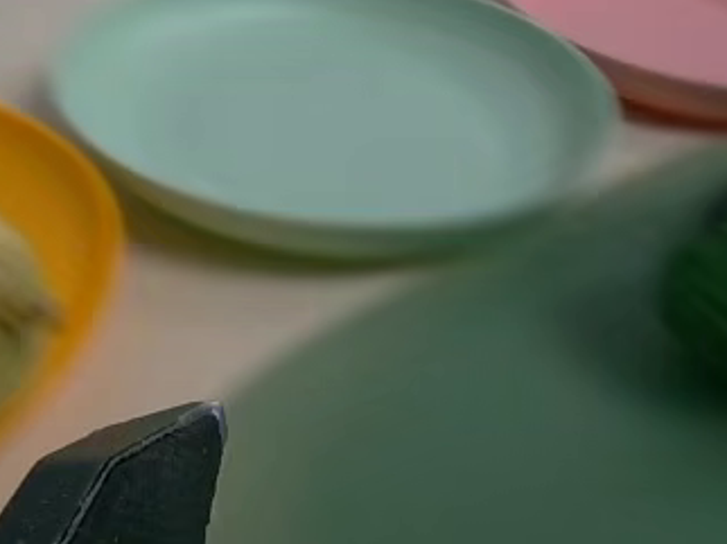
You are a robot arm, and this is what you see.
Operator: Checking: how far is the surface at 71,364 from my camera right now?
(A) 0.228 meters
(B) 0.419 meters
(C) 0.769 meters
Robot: A
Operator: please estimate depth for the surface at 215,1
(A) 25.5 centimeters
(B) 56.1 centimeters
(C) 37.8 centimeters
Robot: C
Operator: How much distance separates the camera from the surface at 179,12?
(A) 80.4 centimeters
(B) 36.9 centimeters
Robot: B
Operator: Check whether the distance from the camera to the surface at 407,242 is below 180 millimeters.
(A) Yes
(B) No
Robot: B
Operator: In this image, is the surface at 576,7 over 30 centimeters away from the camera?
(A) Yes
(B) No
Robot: A
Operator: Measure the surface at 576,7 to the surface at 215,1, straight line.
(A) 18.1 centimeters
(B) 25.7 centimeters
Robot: A
